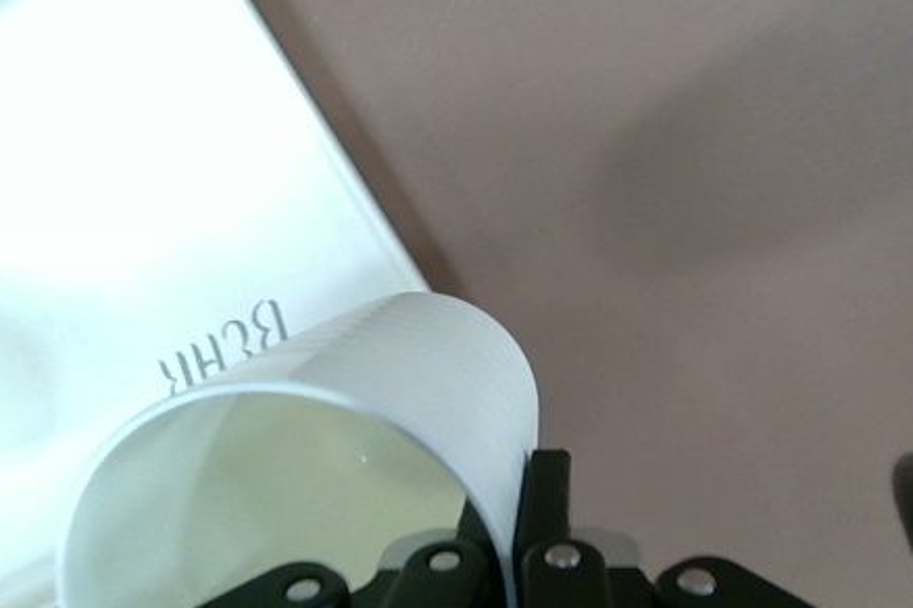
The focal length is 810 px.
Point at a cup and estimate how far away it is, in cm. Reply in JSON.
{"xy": [347, 444], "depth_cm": 20.7}
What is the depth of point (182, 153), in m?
0.302
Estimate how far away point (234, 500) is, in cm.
17.8
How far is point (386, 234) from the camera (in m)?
0.301
